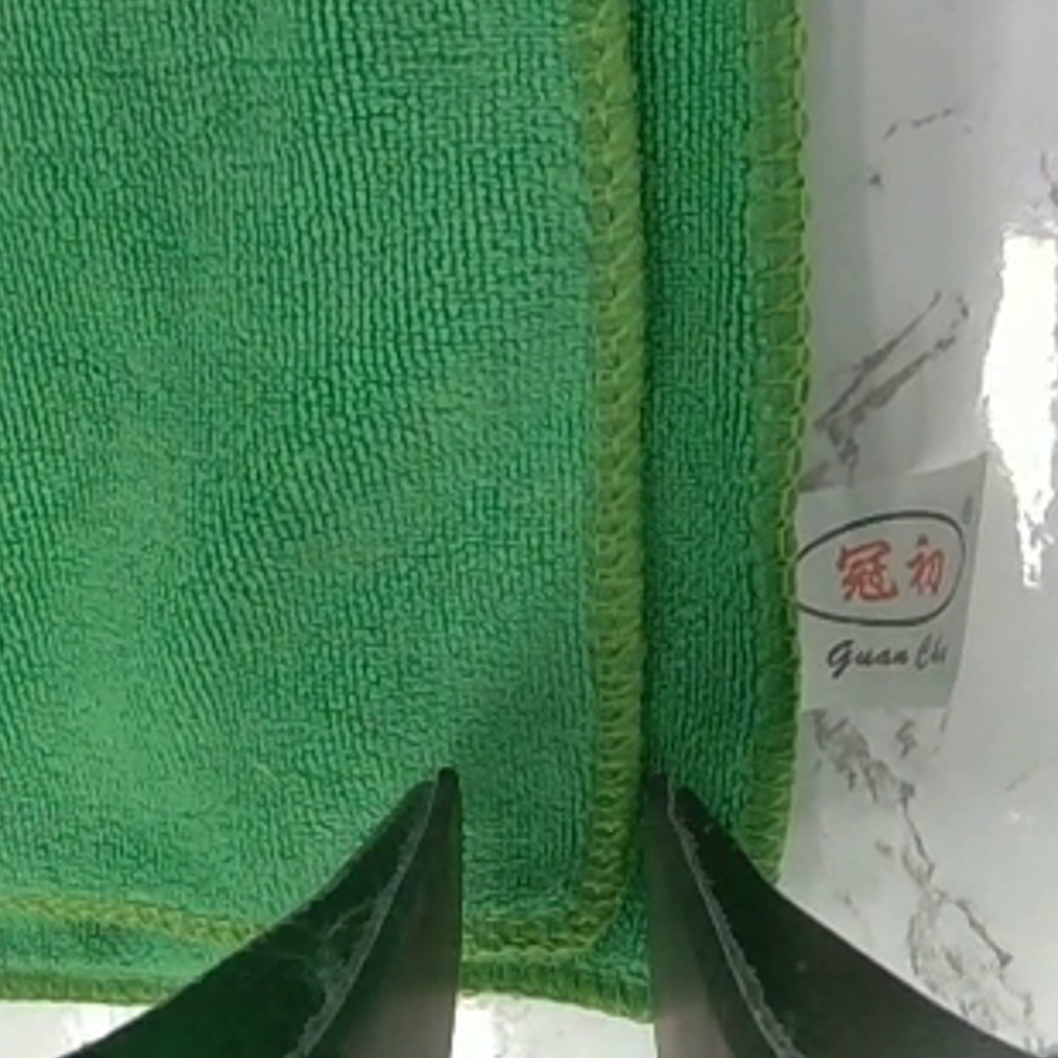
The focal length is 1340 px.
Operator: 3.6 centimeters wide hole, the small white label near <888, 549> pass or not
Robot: yep
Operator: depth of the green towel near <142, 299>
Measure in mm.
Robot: The camera is 137 millimeters from the green towel near <142, 299>.
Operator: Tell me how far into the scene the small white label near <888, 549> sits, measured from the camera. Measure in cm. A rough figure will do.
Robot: The small white label near <888, 549> sits about 14 centimeters away.
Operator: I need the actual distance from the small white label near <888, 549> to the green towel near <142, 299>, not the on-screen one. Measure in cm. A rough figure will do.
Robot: About 8 centimeters.
